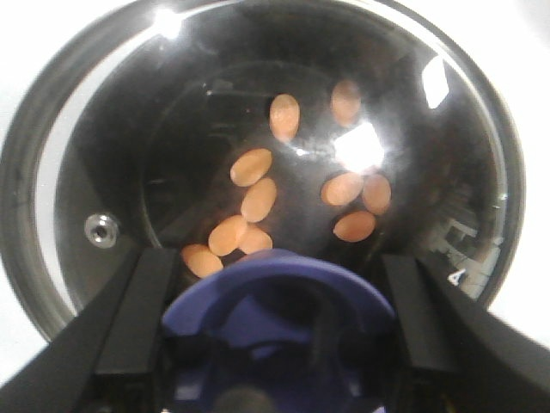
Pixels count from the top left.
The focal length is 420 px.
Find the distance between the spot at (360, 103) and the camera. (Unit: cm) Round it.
24 cm
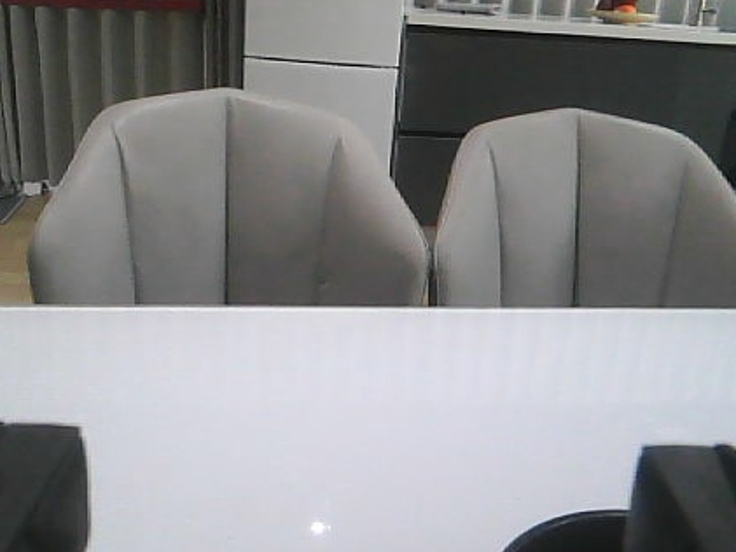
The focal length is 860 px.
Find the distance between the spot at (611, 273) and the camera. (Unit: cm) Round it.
124 cm
